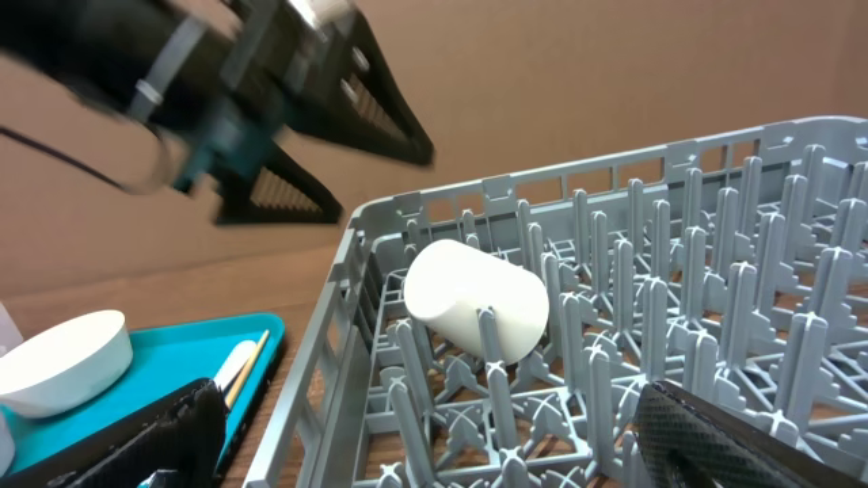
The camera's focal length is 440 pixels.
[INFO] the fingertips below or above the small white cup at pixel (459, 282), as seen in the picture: below
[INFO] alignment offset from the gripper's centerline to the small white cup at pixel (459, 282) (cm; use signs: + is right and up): 1.8, -7.2
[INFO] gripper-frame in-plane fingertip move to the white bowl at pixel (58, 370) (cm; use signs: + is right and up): -33.1, -19.5
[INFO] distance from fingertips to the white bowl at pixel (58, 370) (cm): 44.8
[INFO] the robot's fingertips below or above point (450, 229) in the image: below
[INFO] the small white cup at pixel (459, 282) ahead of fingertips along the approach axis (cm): 17.8
